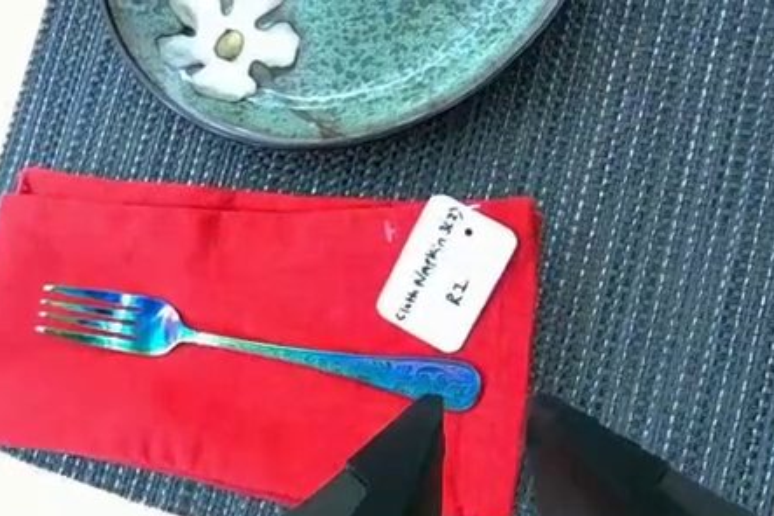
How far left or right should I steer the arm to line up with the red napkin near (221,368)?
left: 9.5 centimetres
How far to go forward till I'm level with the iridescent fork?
roughly 10.8 centimetres
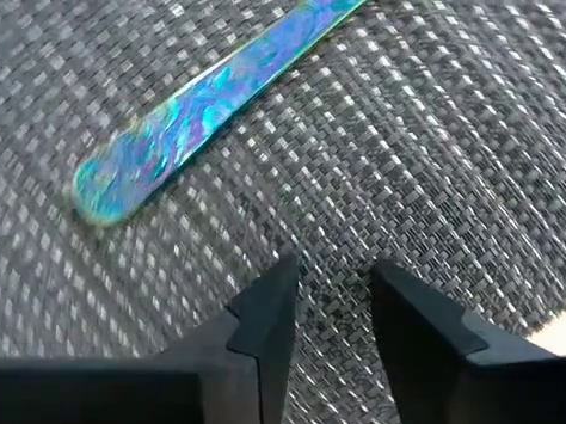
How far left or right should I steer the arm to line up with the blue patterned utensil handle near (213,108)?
left: 3.8 centimetres
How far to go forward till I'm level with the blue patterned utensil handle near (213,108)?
roughly 1.6 centimetres
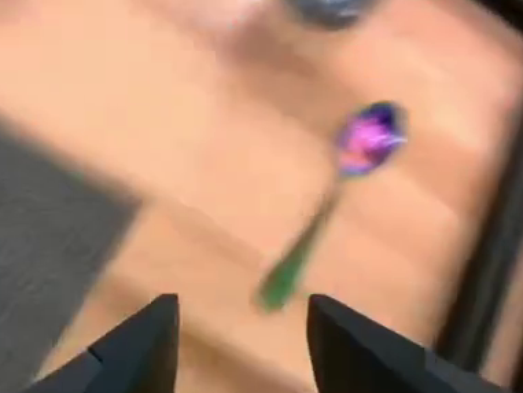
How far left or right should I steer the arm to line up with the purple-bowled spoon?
right: 5.8 centimetres
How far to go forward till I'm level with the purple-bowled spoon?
roughly 15.9 centimetres
